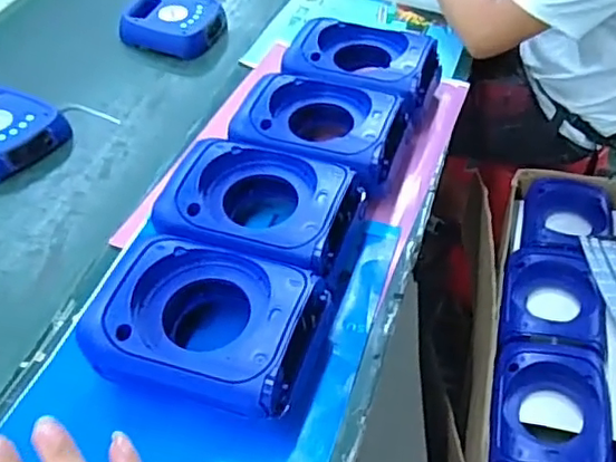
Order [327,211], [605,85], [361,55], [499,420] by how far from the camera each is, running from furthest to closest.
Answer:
[605,85], [361,55], [499,420], [327,211]

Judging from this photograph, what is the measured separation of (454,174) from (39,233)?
100.8cm

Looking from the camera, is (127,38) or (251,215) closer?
(251,215)

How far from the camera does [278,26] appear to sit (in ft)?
3.909

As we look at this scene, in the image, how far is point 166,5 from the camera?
117.6 cm

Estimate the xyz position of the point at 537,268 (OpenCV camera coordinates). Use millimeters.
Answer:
(407, 66, 1107)

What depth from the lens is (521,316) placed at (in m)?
1.056

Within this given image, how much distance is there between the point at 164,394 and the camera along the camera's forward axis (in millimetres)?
695

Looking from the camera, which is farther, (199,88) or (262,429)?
(199,88)

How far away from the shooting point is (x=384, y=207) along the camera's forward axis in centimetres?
88.5

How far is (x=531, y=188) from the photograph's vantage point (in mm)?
1277

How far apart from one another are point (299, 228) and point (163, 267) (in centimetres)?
16.0

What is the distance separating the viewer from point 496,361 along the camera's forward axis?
98.6 cm

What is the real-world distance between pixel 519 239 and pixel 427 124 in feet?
1.227

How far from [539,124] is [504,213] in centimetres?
18.6

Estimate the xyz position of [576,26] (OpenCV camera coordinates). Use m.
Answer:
(0.438, -0.335, 1.018)

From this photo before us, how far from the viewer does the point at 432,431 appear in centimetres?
110.1

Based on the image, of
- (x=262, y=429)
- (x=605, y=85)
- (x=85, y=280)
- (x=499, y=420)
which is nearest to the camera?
(x=262, y=429)

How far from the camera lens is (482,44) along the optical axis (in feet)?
3.507

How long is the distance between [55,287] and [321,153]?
0.374 m

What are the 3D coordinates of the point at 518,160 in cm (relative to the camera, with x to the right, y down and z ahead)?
(42.1, -14.2, 125.4)

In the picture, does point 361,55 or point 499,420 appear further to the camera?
point 361,55

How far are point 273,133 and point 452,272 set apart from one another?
2.708 ft
